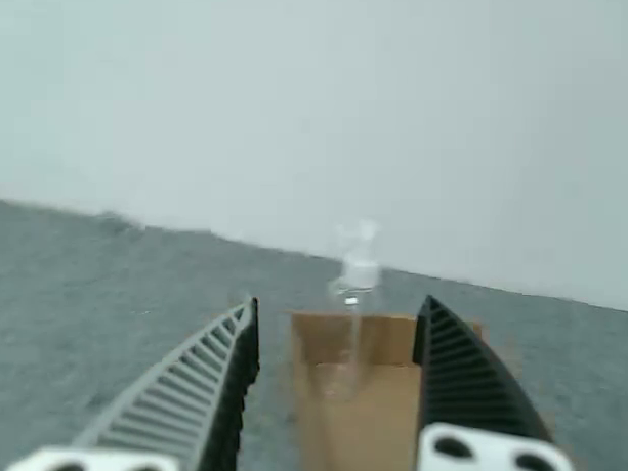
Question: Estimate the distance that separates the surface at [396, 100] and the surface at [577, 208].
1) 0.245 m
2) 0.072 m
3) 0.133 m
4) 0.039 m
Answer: 1)

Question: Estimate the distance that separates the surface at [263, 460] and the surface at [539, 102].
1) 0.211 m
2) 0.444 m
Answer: 2)

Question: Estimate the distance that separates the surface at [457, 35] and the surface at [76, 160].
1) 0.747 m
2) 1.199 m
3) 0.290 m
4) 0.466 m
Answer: 4)

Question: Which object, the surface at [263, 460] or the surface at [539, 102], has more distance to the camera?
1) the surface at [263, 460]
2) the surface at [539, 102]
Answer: 2)

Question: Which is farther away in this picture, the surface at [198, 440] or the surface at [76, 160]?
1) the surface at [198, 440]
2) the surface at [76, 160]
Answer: 2)

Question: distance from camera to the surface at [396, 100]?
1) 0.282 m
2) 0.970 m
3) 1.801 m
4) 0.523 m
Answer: 4)

